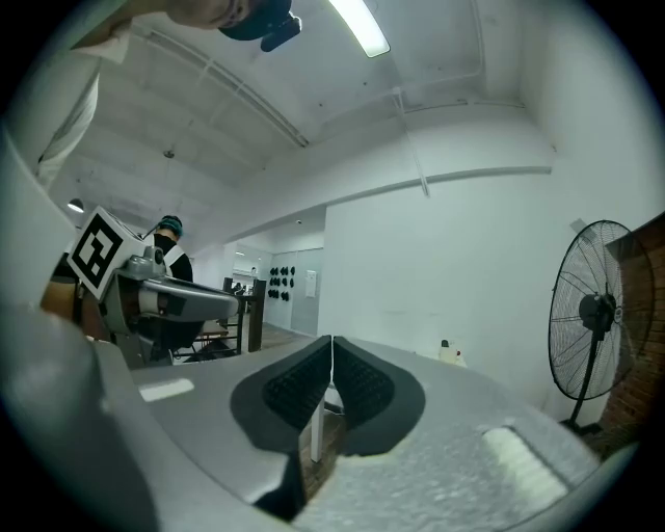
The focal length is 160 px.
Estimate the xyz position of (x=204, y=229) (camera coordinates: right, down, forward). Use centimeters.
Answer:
(-448.9, -118.6, 452.2)

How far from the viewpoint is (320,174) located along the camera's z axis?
1.771 metres

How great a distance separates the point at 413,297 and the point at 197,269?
702.5 centimetres

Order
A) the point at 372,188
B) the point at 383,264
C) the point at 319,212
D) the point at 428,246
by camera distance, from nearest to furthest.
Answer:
the point at 428,246
the point at 383,264
the point at 372,188
the point at 319,212

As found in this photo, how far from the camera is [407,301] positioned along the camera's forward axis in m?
1.074

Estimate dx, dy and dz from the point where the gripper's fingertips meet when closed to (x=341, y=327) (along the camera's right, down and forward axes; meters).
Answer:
(0.077, 0.511, 1.206)

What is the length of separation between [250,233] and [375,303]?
8.152ft

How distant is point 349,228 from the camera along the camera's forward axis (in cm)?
147.0

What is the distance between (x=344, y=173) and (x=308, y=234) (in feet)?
8.797

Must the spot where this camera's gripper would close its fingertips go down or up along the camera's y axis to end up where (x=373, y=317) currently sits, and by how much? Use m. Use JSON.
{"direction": "down", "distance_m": 0.376}

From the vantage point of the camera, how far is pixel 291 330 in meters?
4.020

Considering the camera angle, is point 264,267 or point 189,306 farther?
point 264,267

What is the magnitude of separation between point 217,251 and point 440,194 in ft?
16.856

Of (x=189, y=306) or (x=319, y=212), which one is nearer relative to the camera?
(x=189, y=306)

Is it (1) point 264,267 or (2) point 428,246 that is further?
(1) point 264,267

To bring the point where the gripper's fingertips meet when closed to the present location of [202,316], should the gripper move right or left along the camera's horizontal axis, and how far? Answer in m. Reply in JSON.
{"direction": "left", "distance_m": 0.133}

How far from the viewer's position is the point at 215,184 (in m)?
3.097

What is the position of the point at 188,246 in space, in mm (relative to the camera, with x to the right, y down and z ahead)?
(-6052, -687, 5208)

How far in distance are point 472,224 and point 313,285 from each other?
130.70 inches

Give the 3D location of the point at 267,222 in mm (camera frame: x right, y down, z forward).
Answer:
(-981, -603, 2215)

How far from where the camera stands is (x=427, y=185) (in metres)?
1.116

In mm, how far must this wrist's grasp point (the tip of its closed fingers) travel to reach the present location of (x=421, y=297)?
1139

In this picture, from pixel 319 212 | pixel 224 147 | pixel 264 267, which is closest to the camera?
pixel 319 212

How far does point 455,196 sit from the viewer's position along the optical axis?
3.283 ft

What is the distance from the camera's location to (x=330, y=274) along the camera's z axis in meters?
1.479

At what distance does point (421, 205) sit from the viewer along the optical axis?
1.145m

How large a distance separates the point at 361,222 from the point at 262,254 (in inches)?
165.90
